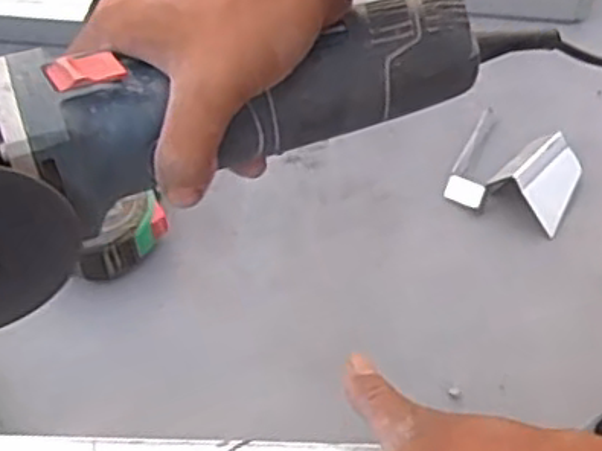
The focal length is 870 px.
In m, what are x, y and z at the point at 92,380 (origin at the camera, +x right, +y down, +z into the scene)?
(-0.115, 0.086, 0.493)

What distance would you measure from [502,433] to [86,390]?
238 millimetres

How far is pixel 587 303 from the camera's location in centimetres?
54.5

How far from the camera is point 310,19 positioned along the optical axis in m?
0.348

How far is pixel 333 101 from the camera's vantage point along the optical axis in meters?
0.382

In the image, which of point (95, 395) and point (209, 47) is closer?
point (209, 47)

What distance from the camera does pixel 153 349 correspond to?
515 millimetres

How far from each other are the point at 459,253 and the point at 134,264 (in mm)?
213

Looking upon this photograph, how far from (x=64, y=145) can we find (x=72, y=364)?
0.194 m

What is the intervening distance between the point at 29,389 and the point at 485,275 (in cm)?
28.5

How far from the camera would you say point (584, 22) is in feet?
2.394

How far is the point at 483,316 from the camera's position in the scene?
0.542 metres

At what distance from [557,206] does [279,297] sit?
206 mm

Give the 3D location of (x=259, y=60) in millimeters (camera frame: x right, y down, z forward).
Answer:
(-16, -65, 342)

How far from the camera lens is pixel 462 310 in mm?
545

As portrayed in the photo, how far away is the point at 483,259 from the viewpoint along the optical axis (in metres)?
0.575

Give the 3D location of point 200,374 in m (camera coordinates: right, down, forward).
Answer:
(-0.057, 0.085, 0.508)

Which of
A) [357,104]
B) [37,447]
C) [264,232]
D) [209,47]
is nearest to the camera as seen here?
[209,47]

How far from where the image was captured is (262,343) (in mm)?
528

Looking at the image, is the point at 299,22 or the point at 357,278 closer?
the point at 299,22

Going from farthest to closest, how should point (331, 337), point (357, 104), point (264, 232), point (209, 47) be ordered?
point (264, 232)
point (331, 337)
point (357, 104)
point (209, 47)

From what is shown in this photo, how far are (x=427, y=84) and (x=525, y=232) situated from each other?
22.8cm
